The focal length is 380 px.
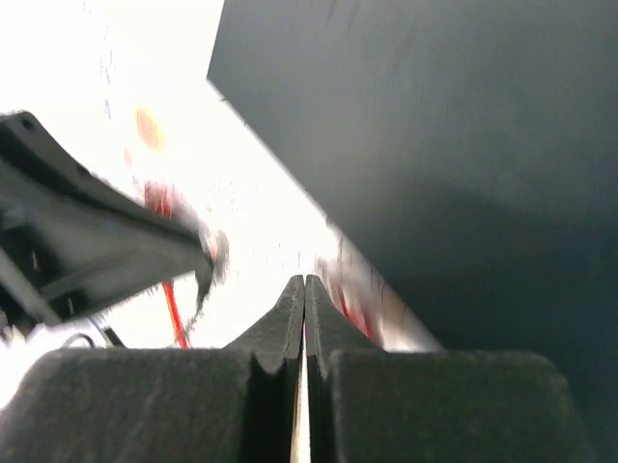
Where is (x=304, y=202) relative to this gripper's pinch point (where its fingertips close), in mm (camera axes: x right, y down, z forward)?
(-1, -33, 7)

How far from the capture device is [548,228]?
9.5 cm

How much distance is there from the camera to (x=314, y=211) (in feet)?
0.51

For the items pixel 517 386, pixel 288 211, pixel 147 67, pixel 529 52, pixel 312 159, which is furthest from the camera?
pixel 147 67

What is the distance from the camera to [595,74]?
3.14 inches

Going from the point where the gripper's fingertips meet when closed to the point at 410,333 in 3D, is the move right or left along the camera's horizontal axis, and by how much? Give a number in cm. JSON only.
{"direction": "right", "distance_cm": 3.9}

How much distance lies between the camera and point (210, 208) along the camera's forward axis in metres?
0.21

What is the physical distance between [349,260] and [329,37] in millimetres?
80

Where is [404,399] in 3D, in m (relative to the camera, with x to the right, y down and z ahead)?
(0.008, 0.014, 0.031)

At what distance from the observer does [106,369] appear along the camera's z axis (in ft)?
0.11

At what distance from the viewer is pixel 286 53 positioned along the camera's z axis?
135 millimetres

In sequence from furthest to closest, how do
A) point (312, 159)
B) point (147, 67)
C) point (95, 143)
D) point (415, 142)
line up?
point (95, 143) → point (147, 67) → point (312, 159) → point (415, 142)

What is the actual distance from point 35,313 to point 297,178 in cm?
15.2

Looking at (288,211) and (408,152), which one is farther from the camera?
(288,211)

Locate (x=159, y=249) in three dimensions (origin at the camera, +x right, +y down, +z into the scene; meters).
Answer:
(-0.078, 0.007, 0.197)

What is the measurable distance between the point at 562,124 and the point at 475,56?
27mm

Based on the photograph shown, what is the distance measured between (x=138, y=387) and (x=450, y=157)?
99mm

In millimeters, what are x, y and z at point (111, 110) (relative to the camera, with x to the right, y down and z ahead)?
(-136, -87, 259)

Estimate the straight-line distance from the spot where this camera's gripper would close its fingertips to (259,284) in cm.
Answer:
6.0

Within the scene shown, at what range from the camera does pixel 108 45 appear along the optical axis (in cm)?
22.9

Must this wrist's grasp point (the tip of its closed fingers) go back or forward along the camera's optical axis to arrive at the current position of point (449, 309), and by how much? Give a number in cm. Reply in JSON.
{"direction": "back", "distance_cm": 2.5}

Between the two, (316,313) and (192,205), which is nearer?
(316,313)

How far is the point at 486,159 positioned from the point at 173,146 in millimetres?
173

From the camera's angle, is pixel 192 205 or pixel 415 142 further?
pixel 192 205

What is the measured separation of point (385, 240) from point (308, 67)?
0.217 feet

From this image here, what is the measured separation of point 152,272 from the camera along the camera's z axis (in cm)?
20.2

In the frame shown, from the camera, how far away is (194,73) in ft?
0.58
